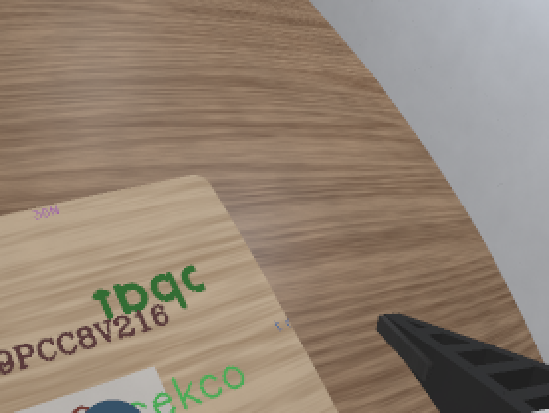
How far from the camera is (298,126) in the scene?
17.43 inches

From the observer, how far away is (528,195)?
0.535 meters

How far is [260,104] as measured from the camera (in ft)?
1.451

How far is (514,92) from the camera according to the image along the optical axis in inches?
21.16

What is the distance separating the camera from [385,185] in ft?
1.443

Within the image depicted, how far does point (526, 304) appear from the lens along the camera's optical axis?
539 mm

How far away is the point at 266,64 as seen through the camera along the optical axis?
0.492 metres

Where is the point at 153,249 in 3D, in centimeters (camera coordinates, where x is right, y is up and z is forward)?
(-7.6, -2.7, 30.0)

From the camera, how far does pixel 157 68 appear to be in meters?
0.422

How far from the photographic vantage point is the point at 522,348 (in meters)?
0.391

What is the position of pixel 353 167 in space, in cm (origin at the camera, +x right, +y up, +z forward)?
(7.2, 3.5, 43.7)
